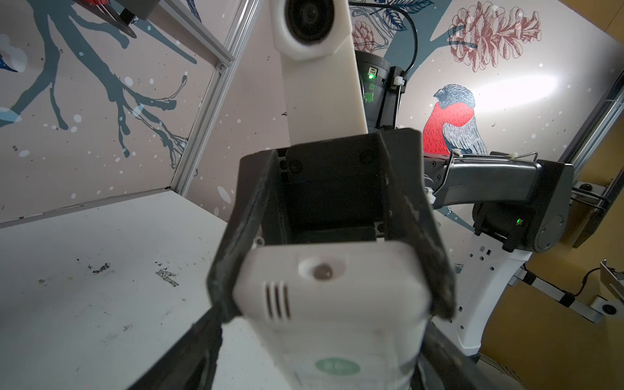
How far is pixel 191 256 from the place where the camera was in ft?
1.547

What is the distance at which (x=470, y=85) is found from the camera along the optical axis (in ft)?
2.040

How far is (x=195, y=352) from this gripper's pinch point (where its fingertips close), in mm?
43

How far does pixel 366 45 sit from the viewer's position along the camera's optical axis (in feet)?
2.053

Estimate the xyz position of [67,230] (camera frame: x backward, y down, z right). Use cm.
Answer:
(-37.5, 6.5, -41.7)

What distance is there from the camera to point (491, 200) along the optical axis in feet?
0.906

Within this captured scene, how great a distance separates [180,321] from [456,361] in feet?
1.286

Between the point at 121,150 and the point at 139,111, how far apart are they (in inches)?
3.68

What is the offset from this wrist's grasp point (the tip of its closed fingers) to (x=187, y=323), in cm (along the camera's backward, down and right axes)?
(-24.5, 14.3, -19.0)

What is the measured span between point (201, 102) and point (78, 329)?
0.581 metres

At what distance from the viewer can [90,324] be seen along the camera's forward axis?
276mm

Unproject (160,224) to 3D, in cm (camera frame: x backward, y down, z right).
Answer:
(-50.9, 7.4, -35.0)

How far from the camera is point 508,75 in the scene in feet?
2.004

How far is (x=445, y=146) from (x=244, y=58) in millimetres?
656

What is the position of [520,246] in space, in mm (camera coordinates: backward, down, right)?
(-306, 74, 294)

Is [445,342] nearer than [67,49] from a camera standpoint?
Yes

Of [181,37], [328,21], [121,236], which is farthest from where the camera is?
[181,37]

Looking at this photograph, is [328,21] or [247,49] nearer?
[328,21]

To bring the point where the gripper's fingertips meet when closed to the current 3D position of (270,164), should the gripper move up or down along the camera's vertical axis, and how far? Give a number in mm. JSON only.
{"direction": "up", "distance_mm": 63}

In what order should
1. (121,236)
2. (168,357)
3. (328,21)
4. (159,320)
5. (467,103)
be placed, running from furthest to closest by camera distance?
(467,103), (121,236), (159,320), (328,21), (168,357)

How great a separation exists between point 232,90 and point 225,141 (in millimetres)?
151

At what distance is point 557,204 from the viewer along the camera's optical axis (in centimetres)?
28.5

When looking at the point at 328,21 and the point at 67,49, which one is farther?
the point at 67,49

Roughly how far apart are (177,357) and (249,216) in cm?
4.4

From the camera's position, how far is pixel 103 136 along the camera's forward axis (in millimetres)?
453

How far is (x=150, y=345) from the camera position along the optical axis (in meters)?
0.288

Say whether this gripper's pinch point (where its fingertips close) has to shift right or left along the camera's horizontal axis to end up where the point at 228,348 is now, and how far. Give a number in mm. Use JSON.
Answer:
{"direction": "left", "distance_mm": 126}
